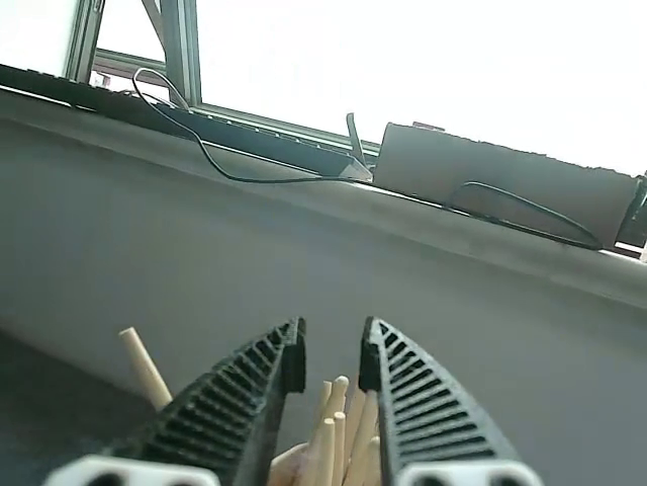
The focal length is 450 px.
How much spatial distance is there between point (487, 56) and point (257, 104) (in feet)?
1.34

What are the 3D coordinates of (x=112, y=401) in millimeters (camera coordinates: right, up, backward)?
(-223, -158, -459)

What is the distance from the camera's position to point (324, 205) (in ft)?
1.23

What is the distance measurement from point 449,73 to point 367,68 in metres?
0.13

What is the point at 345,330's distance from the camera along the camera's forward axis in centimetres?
40.5

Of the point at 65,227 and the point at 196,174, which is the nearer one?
the point at 196,174

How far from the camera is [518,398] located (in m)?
0.36

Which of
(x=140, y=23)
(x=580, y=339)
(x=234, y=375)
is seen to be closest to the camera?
(x=234, y=375)

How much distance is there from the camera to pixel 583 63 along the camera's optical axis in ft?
2.02

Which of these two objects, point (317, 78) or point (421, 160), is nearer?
point (421, 160)

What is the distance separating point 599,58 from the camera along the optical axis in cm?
60.6

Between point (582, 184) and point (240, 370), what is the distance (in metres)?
0.29

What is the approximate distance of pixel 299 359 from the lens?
119 millimetres

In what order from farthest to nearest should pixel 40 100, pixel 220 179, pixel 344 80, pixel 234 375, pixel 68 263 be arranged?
pixel 344 80 → pixel 68 263 → pixel 40 100 → pixel 220 179 → pixel 234 375

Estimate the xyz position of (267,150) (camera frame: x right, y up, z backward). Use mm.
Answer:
(-58, 79, -385)

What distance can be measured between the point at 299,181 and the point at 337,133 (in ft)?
1.52

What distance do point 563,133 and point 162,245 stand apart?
22.64 inches

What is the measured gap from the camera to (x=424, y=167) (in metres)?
0.35

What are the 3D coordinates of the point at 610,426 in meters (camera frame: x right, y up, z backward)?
(0.208, -0.139, -0.345)

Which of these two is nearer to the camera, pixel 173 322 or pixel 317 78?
pixel 173 322

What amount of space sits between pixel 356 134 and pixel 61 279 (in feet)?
1.47

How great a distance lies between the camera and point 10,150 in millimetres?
506

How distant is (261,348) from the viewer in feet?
0.37
